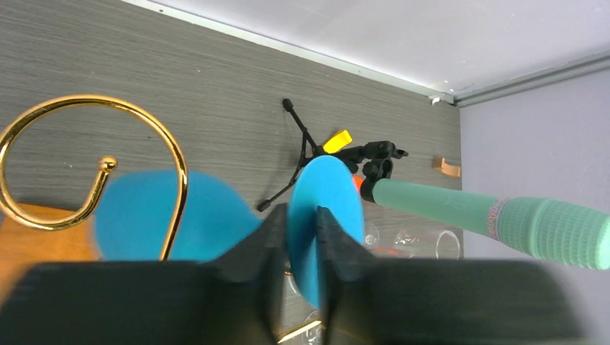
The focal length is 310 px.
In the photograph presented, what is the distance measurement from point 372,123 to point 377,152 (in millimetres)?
289

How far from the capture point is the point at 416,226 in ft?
2.288

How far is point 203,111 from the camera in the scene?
0.462 m

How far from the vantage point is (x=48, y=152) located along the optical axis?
361mm

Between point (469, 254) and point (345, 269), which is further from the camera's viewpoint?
point (469, 254)

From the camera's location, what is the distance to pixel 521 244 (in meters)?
0.224

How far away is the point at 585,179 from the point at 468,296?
80.7 cm

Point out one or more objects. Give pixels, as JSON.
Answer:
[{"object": "blue bowl", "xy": [144, 216]}, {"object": "gold curl", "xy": [86, 99]}]

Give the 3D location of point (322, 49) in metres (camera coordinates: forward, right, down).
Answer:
(0.590, 0.034, -0.236)

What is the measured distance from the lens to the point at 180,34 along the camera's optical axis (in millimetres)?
454

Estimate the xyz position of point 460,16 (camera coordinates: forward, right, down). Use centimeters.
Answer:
(48.7, 24.5, -24.8)

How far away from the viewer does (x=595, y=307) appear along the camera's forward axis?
23.49 inches

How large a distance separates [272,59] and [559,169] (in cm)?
64.2

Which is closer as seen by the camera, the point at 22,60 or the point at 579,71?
the point at 22,60

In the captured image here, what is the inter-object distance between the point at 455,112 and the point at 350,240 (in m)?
0.838

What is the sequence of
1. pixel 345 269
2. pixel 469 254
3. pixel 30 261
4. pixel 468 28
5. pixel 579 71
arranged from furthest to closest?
pixel 469 254 → pixel 579 71 → pixel 468 28 → pixel 30 261 → pixel 345 269

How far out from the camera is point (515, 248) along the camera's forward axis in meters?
0.232

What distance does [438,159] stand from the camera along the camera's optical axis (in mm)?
752
